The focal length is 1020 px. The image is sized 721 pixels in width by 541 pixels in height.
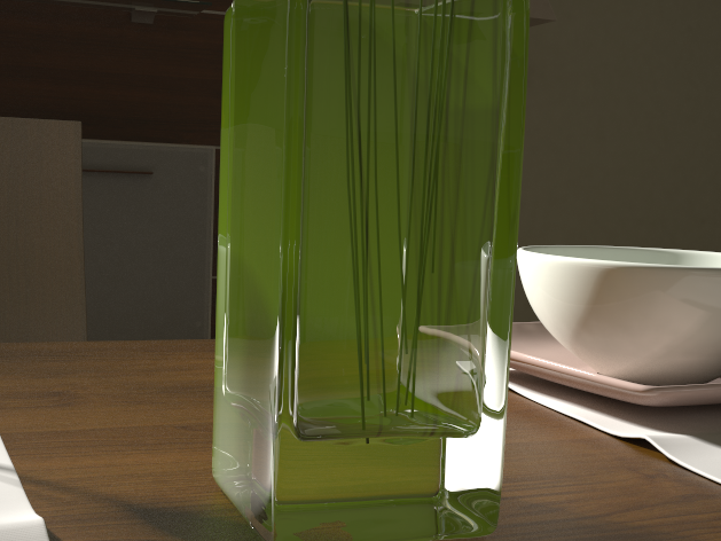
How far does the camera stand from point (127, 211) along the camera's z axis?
2.74 metres

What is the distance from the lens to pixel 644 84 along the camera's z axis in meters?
3.78

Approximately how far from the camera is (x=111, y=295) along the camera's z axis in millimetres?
2741

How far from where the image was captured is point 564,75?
365 centimetres

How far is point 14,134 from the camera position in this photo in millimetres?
1315

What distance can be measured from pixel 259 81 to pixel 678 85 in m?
3.66

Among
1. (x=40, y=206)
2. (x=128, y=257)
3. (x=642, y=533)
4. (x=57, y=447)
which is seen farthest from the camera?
(x=128, y=257)

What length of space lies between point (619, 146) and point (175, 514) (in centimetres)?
349

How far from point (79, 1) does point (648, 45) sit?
205 centimetres

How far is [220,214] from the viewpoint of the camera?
0.51 m

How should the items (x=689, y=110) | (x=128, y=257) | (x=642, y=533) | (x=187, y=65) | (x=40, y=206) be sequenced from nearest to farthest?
(x=642, y=533) → (x=40, y=206) → (x=128, y=257) → (x=187, y=65) → (x=689, y=110)

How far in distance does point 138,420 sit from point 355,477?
0.27 meters

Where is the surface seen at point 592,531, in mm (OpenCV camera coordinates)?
(111, 125, 486)

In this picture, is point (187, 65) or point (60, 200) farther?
point (187, 65)

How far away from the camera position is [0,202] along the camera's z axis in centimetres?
130

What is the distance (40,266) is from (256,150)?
3.04 feet

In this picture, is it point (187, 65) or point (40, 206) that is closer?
point (40, 206)

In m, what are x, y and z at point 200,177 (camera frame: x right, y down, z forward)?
(-0.44, -0.26, 2.80)

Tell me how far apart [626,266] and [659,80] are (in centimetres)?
328

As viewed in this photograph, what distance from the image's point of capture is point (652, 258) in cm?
94

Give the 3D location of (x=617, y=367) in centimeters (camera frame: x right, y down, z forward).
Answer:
(20, 8, 79)

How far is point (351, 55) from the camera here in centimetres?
42

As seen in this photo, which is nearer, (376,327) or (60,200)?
(376,327)
